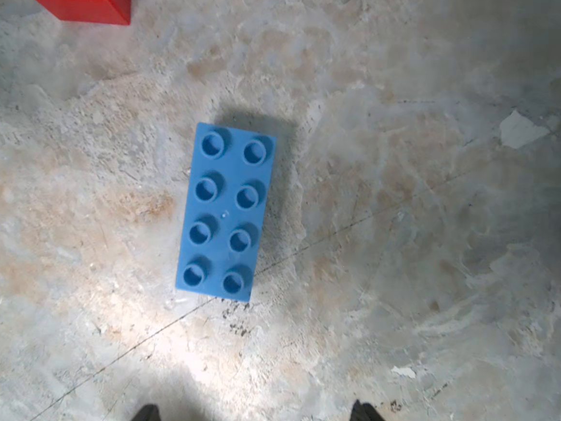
Q: Estimate the distance from the camera to the surface at x=549, y=140. Measure in centimeters. Round it. Digits only.
A: 16
Q: Estimate the distance from the camera to the surface at x=468, y=149. Measure in centimeters. Round it. Digits only.
A: 15
Q: Estimate the distance from the camera to the surface at x=452, y=327. Measure in centimeters. Round it. Digits only.
A: 16
Q: Estimate the distance from the camera to the surface at x=44, y=32. Measure in centimeters. Round it. Digits only.
A: 14
Q: Estimate the distance from the camera to the surface at x=508, y=28. Measure in centimeters. Round it. Digits only.
A: 15
Q: Estimate the distance from the camera to the surface at x=260, y=210. Measure in centimeters. Round it. Digits only.
A: 13
Q: Quick one: depth of the surface at x=38, y=181 in centimeters? Round it. Digits only.
A: 14
